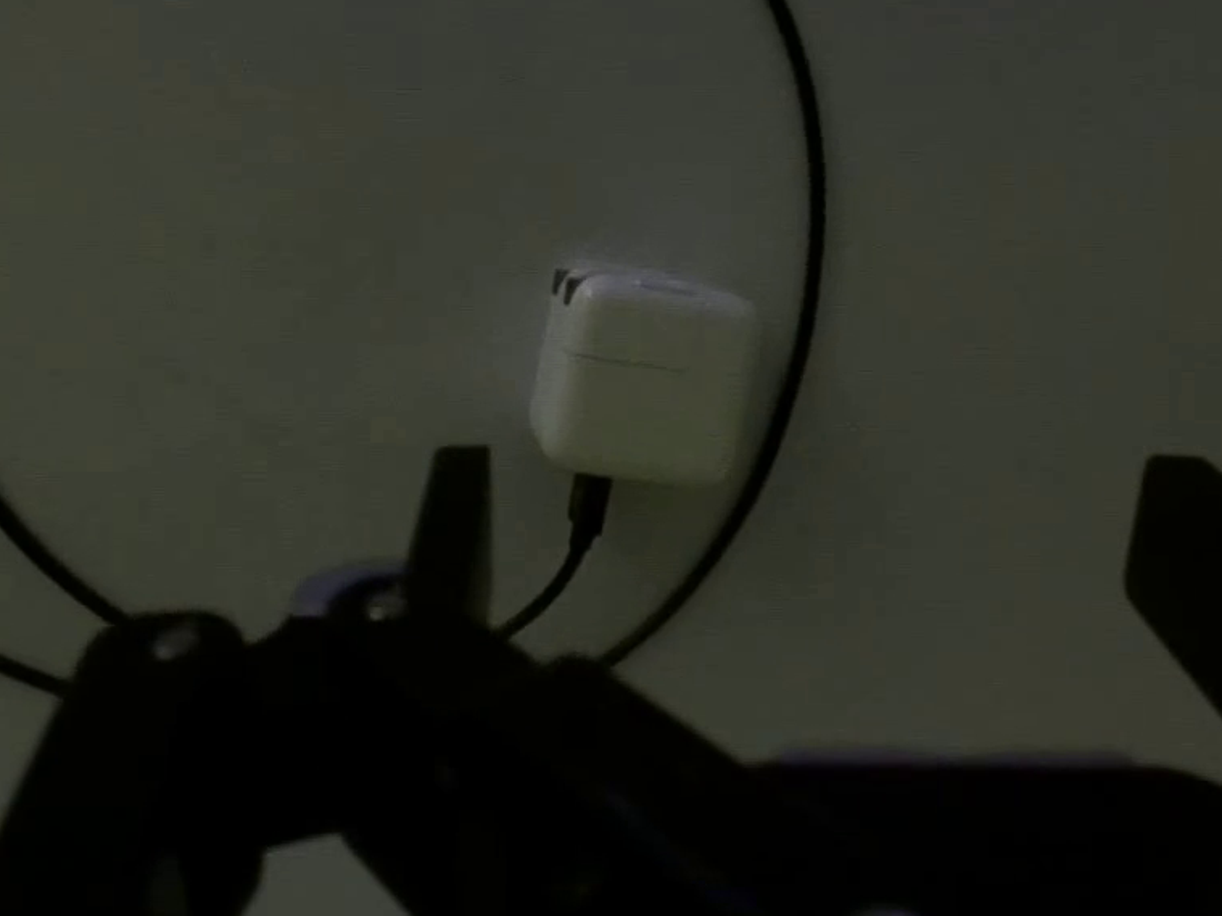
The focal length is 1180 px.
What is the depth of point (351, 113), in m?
0.27
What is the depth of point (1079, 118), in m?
0.31
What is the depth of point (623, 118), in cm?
28.3
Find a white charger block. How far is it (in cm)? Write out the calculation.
Position in the image: (648, 334)
Edge pixels: (539, 358), (745, 396)
Apparent size = √((745 - 539)² + (396 - 358)²) = 209 px
Real size ≈ 5.0 cm
Depth = focal length × real size / apparent size = 1180 × 5.0 / 209 = 28.2 cm
